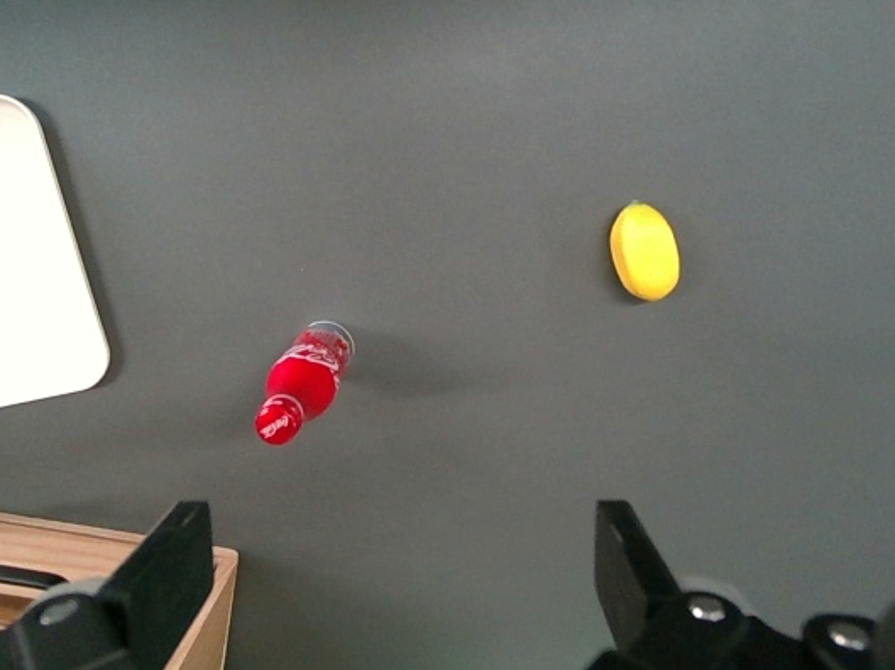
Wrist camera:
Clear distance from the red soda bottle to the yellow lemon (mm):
236
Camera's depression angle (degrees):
77
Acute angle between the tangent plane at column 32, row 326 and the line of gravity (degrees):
90
